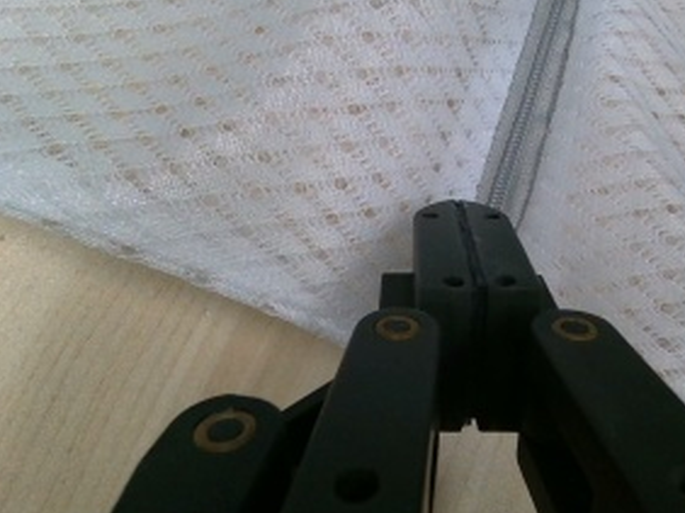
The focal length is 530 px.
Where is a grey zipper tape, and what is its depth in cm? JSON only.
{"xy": [538, 91], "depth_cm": 12.0}
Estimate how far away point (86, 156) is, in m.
0.097
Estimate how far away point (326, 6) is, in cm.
10.6
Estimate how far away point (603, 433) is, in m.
0.051
